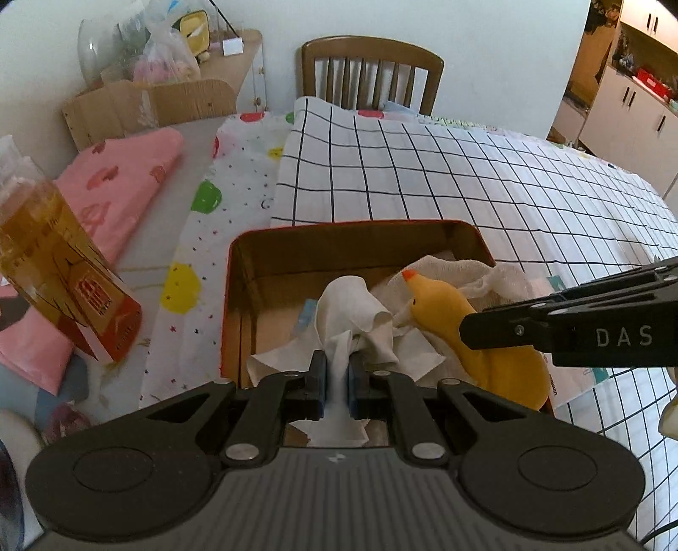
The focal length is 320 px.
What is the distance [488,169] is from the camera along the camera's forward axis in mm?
384

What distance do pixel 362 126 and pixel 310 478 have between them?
454 millimetres

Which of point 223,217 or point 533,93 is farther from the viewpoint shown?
point 533,93

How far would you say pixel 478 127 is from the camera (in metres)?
0.47

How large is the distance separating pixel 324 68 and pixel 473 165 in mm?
772

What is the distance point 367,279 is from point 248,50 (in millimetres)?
790

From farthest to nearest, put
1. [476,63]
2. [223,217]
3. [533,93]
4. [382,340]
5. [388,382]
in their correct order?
1. [533,93]
2. [476,63]
3. [223,217]
4. [382,340]
5. [388,382]

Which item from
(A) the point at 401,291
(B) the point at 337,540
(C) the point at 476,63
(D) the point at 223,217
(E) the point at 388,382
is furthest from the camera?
(C) the point at 476,63

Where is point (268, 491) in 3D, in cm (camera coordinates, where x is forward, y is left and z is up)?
(4.8, 1.2, -3.8)

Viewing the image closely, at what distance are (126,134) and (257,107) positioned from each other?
16.14 inches

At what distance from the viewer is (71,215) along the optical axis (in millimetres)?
145

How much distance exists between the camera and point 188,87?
1.313ft

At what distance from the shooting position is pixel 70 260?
0.14 meters

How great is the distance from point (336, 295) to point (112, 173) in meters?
0.37

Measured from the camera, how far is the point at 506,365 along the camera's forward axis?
0.14 metres

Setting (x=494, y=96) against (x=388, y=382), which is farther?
(x=494, y=96)

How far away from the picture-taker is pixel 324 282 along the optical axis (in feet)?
0.84

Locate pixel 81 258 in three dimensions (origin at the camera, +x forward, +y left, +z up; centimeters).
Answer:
(15.3, 16.1, 1.5)

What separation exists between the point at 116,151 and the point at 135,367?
12.66 inches

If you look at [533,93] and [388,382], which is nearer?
[388,382]

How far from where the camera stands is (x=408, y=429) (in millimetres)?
68

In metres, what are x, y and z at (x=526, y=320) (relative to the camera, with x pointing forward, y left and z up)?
(0.123, -0.085, -0.017)

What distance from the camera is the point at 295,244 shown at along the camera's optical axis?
0.740 feet
